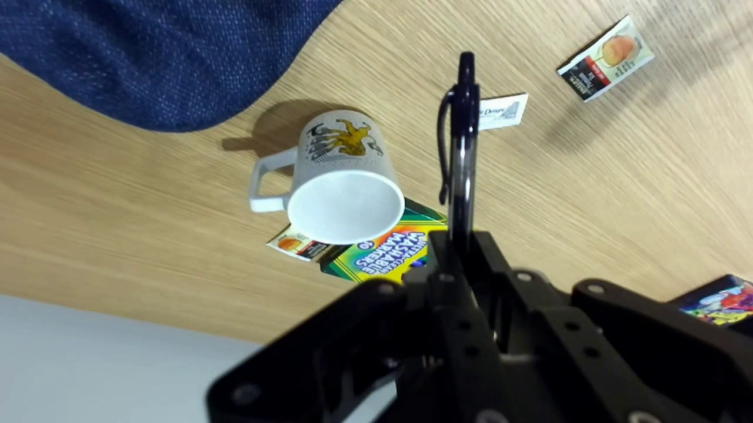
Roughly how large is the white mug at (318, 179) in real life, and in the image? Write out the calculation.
Real size ~ 10.5 cm
Edge pixels: (302, 131), (341, 244)
Size in the image = sqrt((341 - 302)**2 + (244 - 131)**2) = 120 px
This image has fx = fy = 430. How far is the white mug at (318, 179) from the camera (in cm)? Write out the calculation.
Distance = focal length * real size / size in the image = 430 * 10.5 / 120 = 37.6 cm
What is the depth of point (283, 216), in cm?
48.8
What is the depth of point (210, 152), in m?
0.403
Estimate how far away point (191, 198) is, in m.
0.450
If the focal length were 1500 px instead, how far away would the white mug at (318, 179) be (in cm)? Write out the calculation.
Distance = focal length * real size / size in the image = 1500 * 10.5 / 120 = 131.2 cm
